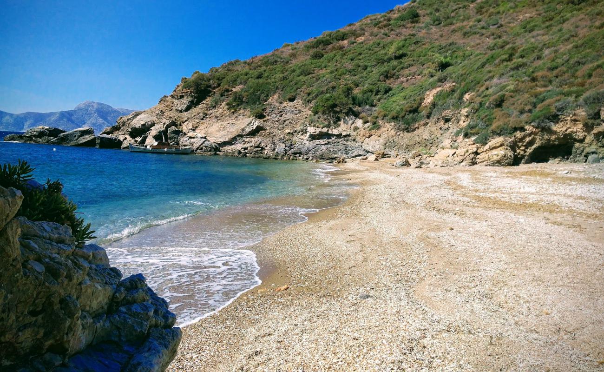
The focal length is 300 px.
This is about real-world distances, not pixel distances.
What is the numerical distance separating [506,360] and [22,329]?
5.57 metres

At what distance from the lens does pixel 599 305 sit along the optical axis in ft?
17.9

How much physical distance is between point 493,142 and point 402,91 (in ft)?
68.7

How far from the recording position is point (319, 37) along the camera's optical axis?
6744 centimetres

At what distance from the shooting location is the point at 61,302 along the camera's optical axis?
8.85ft

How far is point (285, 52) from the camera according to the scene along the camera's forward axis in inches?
2653

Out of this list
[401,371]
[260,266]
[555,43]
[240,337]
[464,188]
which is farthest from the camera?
[555,43]

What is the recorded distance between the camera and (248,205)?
15.9 m

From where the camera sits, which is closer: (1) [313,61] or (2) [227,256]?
(2) [227,256]

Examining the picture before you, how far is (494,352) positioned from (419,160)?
2417 centimetres

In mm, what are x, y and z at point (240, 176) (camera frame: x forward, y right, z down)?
(27312, -5554, -901)

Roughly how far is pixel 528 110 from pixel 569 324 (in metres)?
20.4

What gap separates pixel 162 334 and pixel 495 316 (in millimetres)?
5373

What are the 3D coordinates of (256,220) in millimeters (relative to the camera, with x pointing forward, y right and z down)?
(13016, -1968, 1488)

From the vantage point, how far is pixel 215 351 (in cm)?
475

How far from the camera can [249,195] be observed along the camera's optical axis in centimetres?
1873

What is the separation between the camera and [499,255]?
25.6ft

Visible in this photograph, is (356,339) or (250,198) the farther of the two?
(250,198)

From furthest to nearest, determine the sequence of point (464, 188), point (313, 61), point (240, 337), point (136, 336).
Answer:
point (313, 61) > point (464, 188) > point (240, 337) > point (136, 336)

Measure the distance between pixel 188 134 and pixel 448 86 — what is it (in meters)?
39.6

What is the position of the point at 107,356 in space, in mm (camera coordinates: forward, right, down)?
(3064, -1968, 1728)

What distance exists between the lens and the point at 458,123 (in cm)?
2764

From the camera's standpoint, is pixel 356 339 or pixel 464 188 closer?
pixel 356 339
